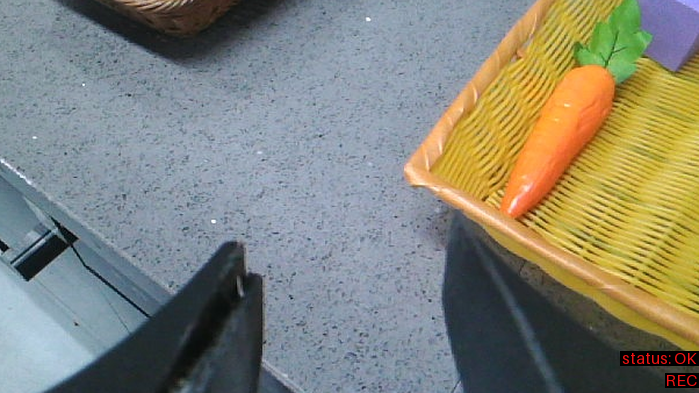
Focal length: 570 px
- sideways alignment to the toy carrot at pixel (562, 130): 14.0 centimeters to the right
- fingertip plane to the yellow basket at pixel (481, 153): 23.2 centimeters
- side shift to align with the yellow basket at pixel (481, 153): 8.5 centimeters to the right
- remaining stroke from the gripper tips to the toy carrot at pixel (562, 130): 24.9 centimeters
